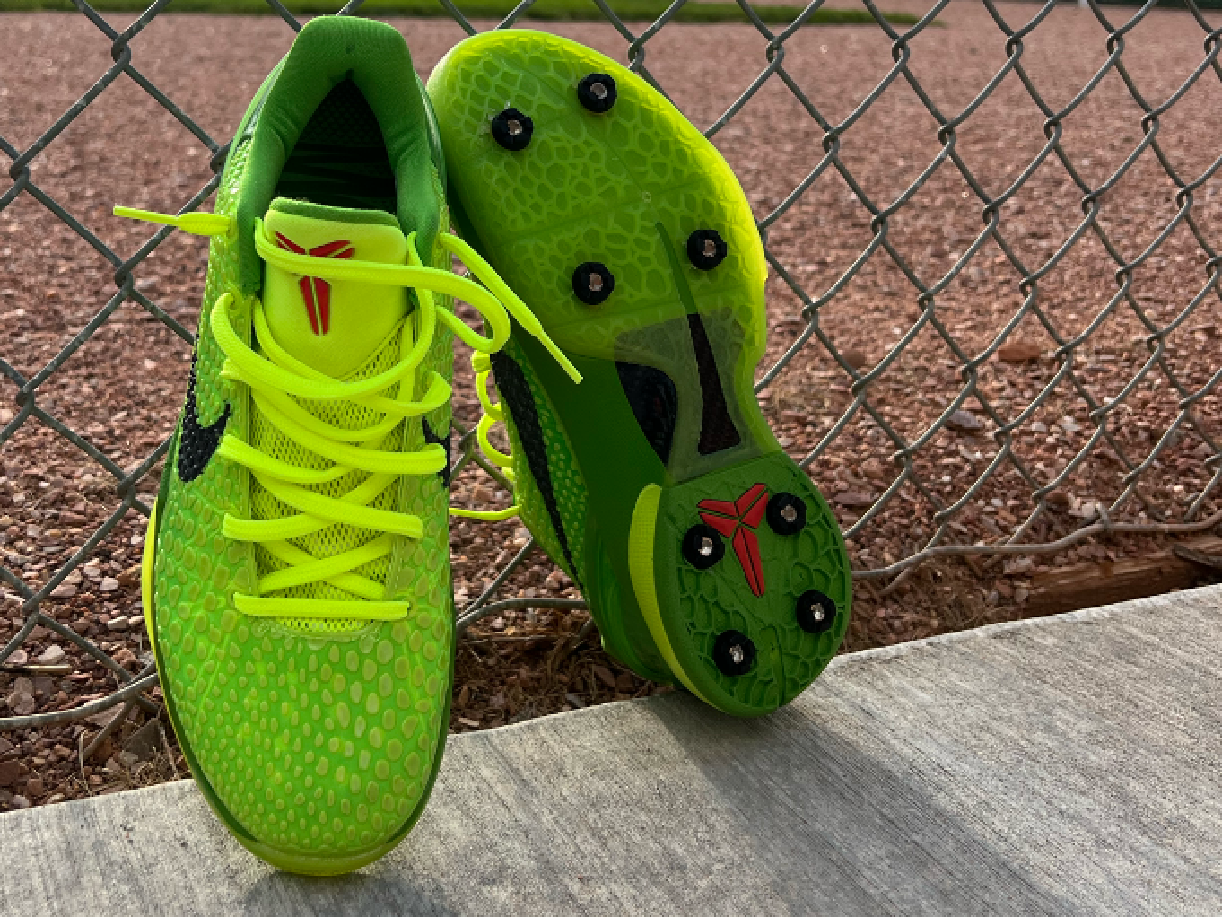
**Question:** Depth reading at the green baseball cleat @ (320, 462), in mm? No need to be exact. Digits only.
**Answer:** 645

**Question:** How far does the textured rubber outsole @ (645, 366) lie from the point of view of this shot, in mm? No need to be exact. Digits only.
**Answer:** 730

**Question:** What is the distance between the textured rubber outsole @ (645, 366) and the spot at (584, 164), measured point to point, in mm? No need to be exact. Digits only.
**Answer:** 77

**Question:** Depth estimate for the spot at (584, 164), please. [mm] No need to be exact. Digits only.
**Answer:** 740

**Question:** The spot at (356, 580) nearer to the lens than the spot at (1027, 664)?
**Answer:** yes

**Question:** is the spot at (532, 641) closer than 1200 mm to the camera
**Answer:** yes

